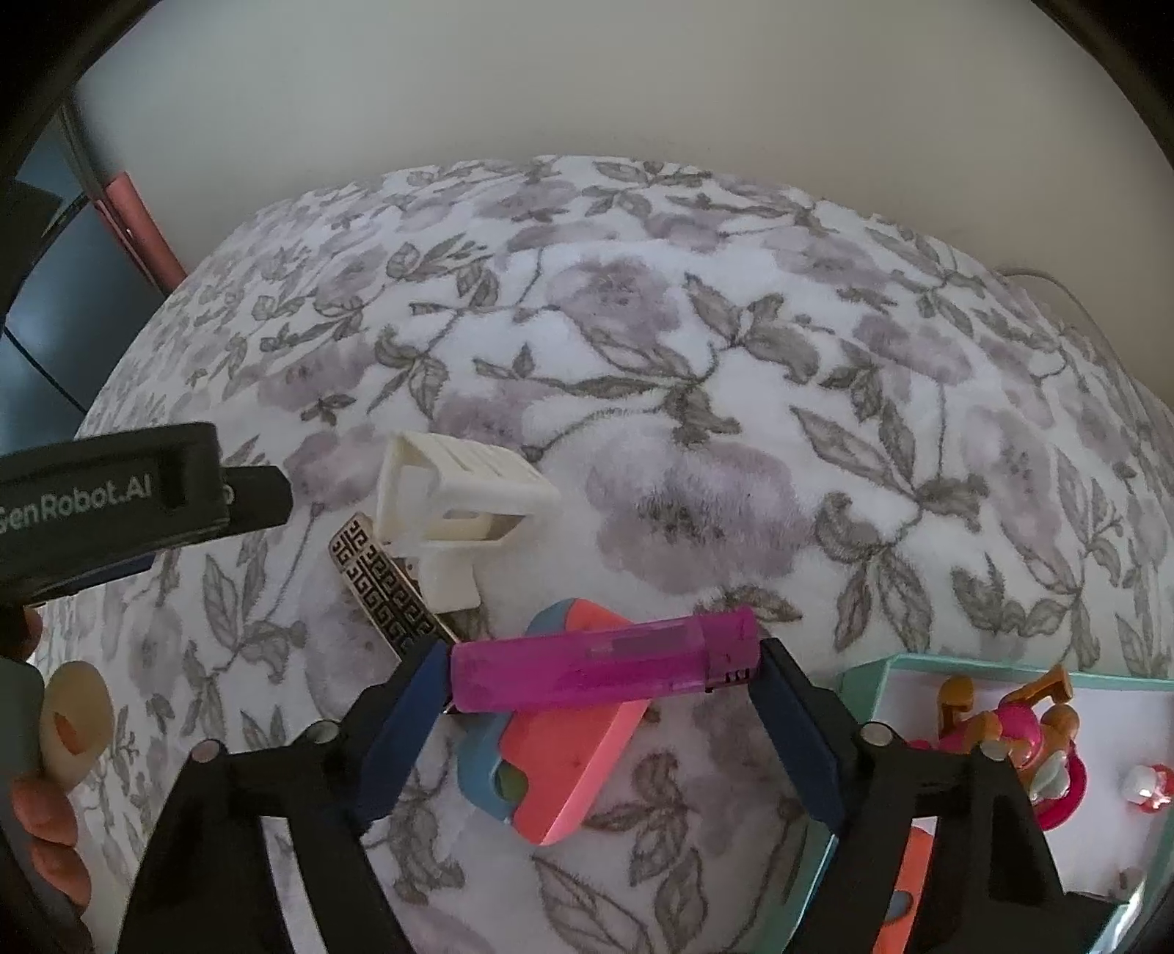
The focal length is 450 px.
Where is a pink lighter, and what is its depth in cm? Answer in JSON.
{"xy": [670, 657], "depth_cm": 10.7}
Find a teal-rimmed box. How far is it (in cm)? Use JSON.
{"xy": [862, 687], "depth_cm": 10.4}
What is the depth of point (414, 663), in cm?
9.7
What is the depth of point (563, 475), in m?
0.165
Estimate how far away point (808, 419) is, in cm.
16.4
